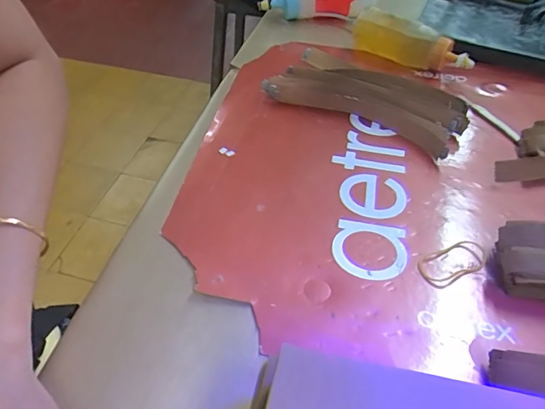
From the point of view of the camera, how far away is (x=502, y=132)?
1.431ft

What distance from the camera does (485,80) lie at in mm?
514

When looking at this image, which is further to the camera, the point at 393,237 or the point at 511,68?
the point at 511,68

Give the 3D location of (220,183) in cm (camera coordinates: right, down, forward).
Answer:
(-4.5, -1.8, 37.6)

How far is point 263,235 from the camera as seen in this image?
34.0 cm

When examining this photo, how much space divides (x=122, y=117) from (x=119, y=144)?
12.5 cm

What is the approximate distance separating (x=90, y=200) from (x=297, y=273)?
1.182m

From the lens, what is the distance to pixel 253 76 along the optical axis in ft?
1.598

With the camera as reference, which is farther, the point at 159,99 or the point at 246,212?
the point at 159,99

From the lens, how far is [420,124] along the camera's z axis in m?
0.413

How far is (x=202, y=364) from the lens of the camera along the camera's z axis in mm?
269

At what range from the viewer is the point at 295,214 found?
1.172ft

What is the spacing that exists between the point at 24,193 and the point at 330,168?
23.9 centimetres

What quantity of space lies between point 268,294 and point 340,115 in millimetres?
227

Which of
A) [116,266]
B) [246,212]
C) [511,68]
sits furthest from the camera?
[511,68]

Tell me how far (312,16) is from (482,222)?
1.297 ft

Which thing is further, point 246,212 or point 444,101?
point 444,101

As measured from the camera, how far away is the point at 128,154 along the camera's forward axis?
1491 millimetres

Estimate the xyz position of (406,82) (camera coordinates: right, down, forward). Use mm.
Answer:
(135, -123, 446)

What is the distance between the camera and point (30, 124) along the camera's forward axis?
11.57 inches

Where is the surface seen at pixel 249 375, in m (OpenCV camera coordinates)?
(-0.014, 0.103, 0.266)

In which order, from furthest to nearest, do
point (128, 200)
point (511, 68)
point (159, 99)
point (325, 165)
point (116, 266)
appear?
point (159, 99) > point (128, 200) > point (511, 68) > point (325, 165) > point (116, 266)

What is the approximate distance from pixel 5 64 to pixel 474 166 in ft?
1.239
